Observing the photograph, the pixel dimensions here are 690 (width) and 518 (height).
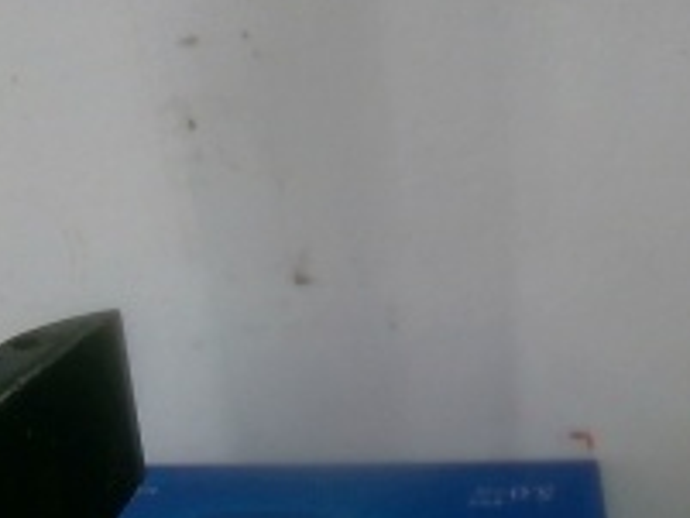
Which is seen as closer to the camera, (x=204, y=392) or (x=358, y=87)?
(x=358, y=87)

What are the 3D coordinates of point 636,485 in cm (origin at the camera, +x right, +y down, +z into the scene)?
(12.4, 9.6, 29.9)

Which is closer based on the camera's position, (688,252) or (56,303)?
(688,252)

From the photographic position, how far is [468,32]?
281mm

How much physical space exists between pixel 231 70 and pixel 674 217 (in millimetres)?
182

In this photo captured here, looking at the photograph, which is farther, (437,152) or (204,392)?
(204,392)

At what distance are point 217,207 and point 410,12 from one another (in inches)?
4.34

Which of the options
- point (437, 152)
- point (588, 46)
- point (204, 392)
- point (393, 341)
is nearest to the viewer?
point (588, 46)

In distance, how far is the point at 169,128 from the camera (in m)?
0.317

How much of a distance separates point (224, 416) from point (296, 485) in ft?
0.163

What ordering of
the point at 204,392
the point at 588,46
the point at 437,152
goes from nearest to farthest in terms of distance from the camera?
the point at 588,46
the point at 437,152
the point at 204,392

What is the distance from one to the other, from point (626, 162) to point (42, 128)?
23.9 centimetres

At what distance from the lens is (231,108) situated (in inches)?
12.17

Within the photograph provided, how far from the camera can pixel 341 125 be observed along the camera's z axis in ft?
0.983

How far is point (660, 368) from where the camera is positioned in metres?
0.287

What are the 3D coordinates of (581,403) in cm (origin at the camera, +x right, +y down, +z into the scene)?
(9.9, 6.0, 29.8)

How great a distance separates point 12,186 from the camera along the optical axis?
0.341m

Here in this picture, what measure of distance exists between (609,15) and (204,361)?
0.715ft

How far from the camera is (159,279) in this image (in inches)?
13.12

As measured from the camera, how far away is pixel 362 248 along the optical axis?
0.308 meters

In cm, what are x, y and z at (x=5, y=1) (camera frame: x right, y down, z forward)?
(-13.5, -10.3, 32.3)

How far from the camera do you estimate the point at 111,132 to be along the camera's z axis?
324 mm
